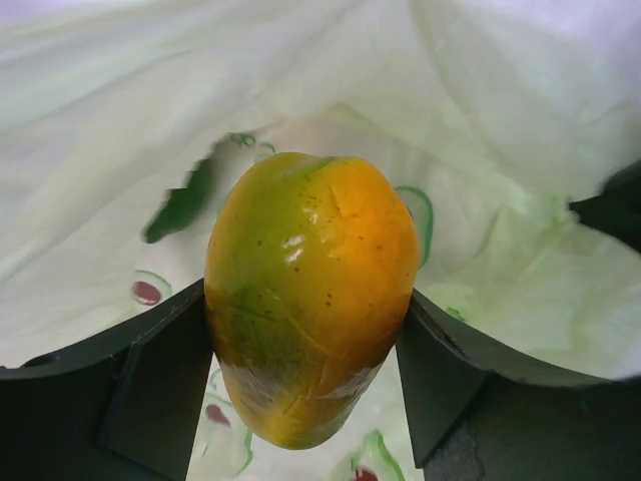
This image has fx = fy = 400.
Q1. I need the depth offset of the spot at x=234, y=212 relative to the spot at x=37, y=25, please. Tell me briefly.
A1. Roughly -23.6 cm.

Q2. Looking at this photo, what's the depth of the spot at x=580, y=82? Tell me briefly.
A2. I'd say 24.0 cm.

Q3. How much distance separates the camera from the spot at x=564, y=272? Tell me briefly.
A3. The camera is 24.7 cm from the spot at x=564, y=272.

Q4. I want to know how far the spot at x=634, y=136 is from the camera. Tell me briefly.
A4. Approximately 23.5 cm.

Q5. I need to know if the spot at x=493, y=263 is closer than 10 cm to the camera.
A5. No.

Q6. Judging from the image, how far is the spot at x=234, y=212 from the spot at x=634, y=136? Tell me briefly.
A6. About 25.6 cm, straight-line.

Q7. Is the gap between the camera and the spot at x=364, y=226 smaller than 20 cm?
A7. Yes.

